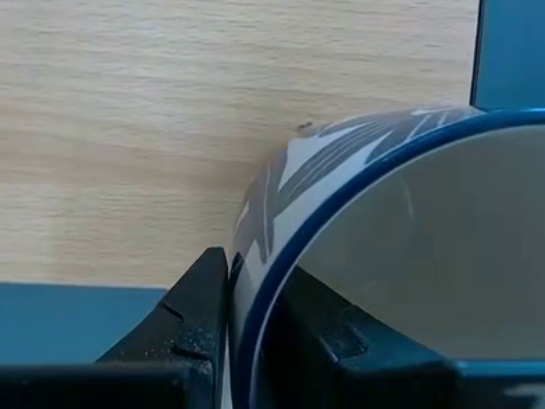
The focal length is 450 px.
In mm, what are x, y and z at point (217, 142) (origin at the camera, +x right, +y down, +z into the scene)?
(-21, -24, 173)

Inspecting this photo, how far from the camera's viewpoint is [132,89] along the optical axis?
0.542 feet

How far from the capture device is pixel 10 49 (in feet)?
0.51

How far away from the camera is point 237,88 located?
17.0cm

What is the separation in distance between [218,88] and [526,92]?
0.15 meters

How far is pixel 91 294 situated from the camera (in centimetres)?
21.9

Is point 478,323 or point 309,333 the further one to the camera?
point 478,323

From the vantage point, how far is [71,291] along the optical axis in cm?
21.7

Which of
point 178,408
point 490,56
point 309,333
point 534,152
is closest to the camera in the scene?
point 178,408

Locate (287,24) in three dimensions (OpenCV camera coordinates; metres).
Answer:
(0.005, -0.067, 0.169)

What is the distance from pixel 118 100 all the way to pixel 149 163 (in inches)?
1.04

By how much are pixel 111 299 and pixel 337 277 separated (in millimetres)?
137

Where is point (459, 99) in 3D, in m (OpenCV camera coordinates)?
(0.070, -0.040, 0.182)

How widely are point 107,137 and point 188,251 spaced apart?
0.180 feet

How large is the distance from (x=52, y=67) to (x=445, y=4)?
149 mm

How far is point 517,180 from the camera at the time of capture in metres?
0.12

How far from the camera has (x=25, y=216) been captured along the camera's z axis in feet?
0.55

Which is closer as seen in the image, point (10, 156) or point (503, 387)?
point (503, 387)

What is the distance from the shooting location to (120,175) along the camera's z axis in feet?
0.56

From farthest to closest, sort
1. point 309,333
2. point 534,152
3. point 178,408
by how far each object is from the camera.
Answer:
point 534,152 > point 309,333 > point 178,408

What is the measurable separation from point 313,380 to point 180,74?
129mm

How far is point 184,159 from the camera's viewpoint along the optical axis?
17.2 centimetres

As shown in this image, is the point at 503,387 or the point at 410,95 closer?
the point at 503,387
